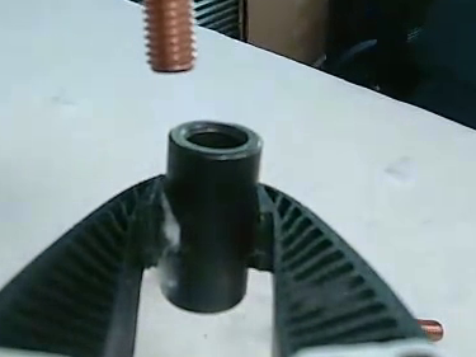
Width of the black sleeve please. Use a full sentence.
Measured across, the black sleeve comes to 2.0 cm.
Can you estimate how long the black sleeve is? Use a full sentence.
At full length, the black sleeve measures close to 4.1 cm.
